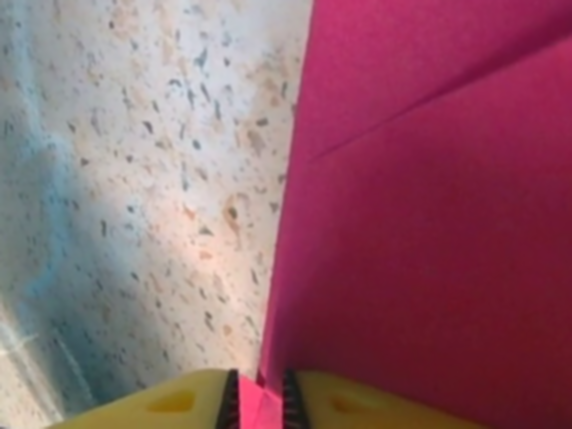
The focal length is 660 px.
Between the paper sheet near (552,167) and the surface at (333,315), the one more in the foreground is the paper sheet near (552,167).
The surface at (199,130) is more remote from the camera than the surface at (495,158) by 38 mm.
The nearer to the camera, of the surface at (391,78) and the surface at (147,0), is the surface at (391,78).
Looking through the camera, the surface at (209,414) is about 76 mm away.
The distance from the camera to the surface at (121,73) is 111 mm.
